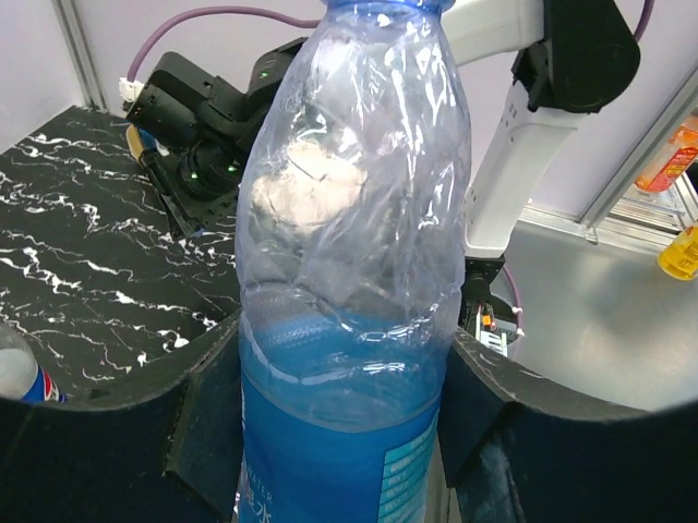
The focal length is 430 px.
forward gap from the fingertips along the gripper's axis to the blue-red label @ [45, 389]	6.9 cm.
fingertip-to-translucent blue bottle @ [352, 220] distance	6.7 cm.
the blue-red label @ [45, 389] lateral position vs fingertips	26.0 cm to the left.
